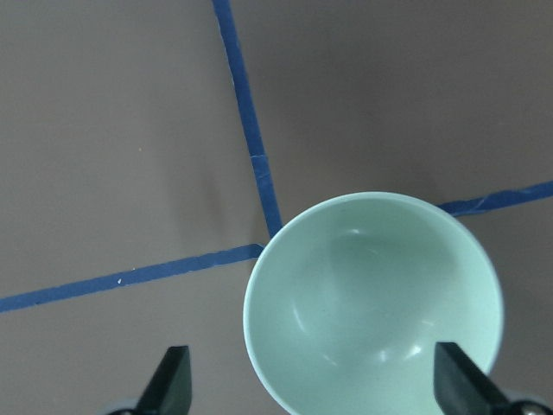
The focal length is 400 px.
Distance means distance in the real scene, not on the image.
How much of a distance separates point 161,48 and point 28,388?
241mm

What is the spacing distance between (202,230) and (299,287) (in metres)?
0.071

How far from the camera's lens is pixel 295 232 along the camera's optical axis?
0.697 feet

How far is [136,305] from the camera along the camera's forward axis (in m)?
0.262

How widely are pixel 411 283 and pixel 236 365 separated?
0.126 m

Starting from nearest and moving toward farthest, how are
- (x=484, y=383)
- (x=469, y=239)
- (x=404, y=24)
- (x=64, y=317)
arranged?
(x=484, y=383)
(x=469, y=239)
(x=404, y=24)
(x=64, y=317)

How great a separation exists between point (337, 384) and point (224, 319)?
0.081 m

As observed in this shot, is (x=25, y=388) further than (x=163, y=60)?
Yes

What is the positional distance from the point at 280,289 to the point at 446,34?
0.182 meters

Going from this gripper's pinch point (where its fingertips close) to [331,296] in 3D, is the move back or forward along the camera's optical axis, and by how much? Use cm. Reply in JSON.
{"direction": "forward", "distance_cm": 8.8}

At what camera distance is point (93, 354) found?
0.872 ft

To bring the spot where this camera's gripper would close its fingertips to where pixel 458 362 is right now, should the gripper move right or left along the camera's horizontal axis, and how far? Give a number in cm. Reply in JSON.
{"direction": "right", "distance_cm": 4.4}

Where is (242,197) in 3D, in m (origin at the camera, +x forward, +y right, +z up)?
(0.253, -0.023, 0.007)

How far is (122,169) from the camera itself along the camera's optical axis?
252 mm

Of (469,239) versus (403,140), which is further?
(403,140)

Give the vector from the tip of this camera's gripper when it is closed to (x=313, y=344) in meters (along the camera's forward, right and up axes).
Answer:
(0.086, 0.009, -0.026)

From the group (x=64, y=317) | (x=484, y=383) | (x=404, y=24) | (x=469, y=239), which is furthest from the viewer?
(x=64, y=317)

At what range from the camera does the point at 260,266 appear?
0.199 metres

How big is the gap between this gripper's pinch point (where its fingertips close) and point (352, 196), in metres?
0.079

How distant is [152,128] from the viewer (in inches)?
9.80

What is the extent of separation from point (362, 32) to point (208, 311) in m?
0.199

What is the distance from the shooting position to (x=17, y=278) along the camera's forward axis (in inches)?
10.26

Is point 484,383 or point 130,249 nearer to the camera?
point 484,383

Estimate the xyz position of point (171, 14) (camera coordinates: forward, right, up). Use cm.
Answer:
(24.0, -6.4, 11.7)

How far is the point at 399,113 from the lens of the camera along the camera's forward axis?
0.247m

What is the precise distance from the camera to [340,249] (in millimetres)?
244

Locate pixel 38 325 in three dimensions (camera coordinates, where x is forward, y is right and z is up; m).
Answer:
(0.264, -0.159, -0.077)
